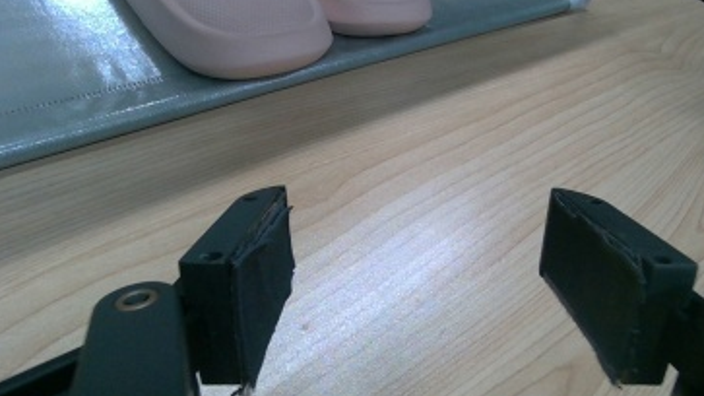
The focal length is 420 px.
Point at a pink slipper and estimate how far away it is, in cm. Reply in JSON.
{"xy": [241, 33], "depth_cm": 20.0}
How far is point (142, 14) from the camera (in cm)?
22.1
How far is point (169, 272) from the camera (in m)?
0.16
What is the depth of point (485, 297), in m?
0.19
